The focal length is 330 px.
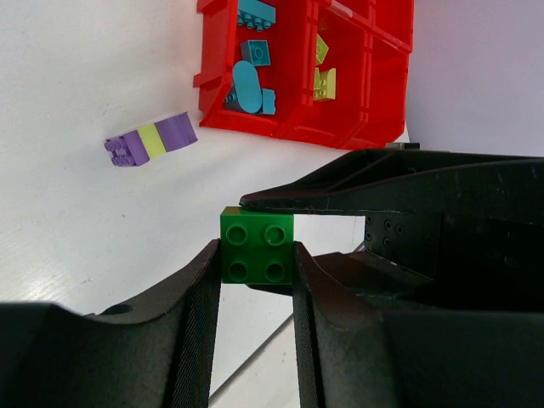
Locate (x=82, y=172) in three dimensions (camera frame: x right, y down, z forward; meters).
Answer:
(-0.190, -0.034, 0.334)

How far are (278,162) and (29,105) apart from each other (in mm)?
306

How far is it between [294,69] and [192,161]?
0.569ft

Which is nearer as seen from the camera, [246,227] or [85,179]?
[246,227]

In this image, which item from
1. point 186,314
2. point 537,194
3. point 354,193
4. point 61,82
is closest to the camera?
point 186,314

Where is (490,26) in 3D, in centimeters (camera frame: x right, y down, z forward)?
(37.6, -30.7, 56.4)

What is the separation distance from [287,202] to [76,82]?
0.976 feet

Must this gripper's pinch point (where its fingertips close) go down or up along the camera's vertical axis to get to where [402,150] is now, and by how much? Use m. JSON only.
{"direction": "up", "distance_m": 0.043}

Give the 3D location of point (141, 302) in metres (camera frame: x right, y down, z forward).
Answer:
(-0.032, 0.024, 0.081)

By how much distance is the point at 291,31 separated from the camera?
0.42m

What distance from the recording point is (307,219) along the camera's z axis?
0.55 metres

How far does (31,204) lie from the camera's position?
1.014ft

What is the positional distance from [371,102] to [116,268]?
49.9 centimetres

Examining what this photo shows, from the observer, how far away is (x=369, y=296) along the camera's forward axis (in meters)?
0.14

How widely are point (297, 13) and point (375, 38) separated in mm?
155

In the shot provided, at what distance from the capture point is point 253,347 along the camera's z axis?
498mm

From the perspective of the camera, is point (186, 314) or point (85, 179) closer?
point (186, 314)

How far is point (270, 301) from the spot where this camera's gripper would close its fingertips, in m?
0.39

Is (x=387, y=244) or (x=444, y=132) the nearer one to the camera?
(x=387, y=244)

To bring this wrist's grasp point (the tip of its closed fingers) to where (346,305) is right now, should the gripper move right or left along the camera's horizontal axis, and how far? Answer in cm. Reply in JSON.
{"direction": "right", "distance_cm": 2.4}

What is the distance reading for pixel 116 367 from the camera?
1.94 inches

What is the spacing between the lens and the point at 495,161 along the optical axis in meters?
0.12

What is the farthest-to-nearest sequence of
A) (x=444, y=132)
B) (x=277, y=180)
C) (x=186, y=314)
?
(x=444, y=132), (x=277, y=180), (x=186, y=314)

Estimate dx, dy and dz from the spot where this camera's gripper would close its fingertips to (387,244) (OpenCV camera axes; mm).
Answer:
(68, 3, 28)

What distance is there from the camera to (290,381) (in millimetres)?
554

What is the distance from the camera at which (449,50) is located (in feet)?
2.05
